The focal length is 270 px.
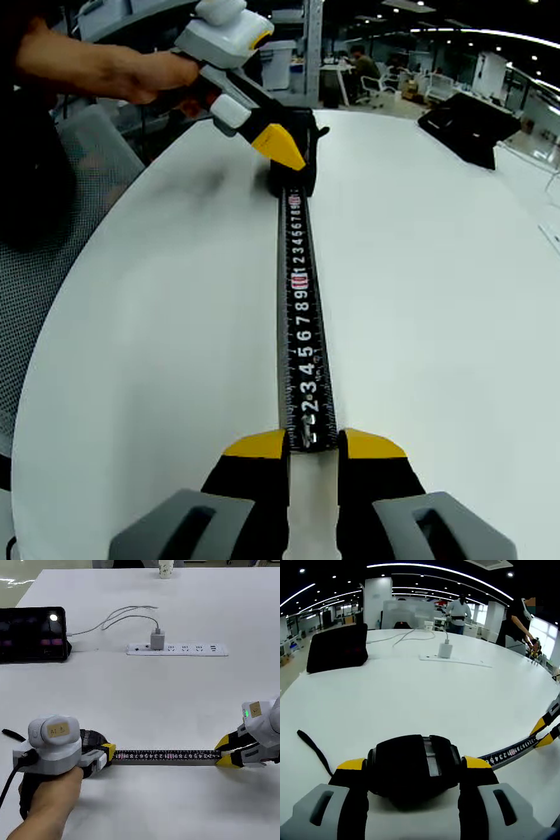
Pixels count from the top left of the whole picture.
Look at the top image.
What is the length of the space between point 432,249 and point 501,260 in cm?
8.3

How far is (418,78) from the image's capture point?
3191 mm

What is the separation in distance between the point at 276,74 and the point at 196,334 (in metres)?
1.18

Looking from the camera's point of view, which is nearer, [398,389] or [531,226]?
[398,389]

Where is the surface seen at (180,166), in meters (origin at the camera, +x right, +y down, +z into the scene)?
(-0.149, -0.164, 0.348)

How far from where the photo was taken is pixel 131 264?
8.35 inches

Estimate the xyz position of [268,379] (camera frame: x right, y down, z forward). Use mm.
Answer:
(-7, 55, 141)

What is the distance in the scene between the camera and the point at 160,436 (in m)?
0.12

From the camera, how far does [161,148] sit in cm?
95.2

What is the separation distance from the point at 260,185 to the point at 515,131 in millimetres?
455

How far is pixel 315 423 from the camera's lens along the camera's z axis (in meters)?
0.11

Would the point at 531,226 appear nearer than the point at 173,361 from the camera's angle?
No

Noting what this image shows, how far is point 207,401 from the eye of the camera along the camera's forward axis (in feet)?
0.44

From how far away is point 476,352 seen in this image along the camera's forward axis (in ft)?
0.46

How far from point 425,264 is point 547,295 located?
14.5 centimetres

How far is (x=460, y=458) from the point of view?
3.83 inches

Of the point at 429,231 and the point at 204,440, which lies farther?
the point at 429,231
